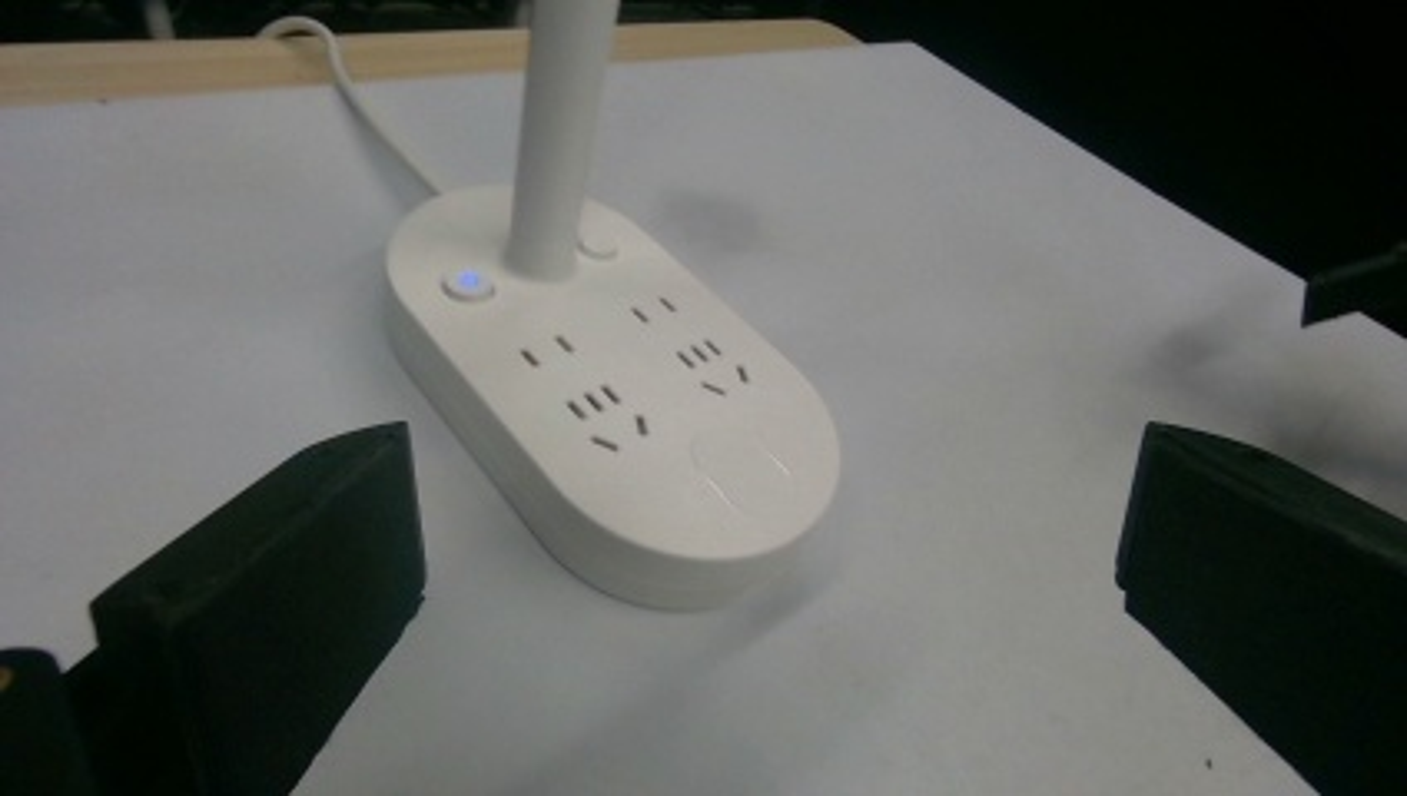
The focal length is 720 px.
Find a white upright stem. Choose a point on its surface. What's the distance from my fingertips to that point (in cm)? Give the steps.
Where the fingertips would meet: pixel (765, 446), depth: about 11.4 cm
White upright stem: pixel (552, 137), depth: about 20.6 cm
Forward = object depth - fingertip depth = 20.6 - 11.4 = 9.2 cm
Right of the fingertips: about -5.3 cm
Down from the fingertips: about -8.2 cm
Distance = sqrt(forward^2 + right^2 + down^2) = sqrt(9.2^2 + (-5.3)^2 + (-8.2)^2) = 13.4 cm
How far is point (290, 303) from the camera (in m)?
0.247
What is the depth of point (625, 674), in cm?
19.3
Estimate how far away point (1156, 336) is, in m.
0.391
